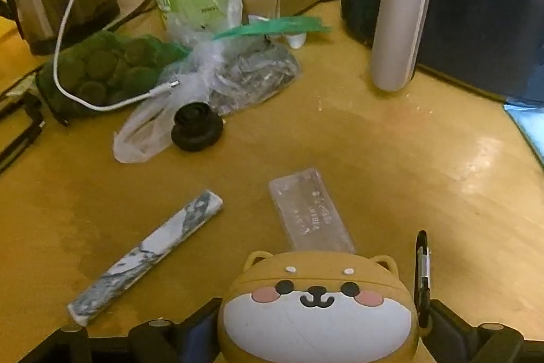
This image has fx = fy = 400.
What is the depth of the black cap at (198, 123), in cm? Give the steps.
True span ≈ 3.8 cm
Endpoints: (192, 152), (203, 102)
Apparent span = √((203 − 192)² + (152 − 102)²) = 51 px
Distance = focal length × true span / apparent span = 400 × 3.8 / 51 = 29.8 cm
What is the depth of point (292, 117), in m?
0.31
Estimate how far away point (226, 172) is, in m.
0.28
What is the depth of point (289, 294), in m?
0.11
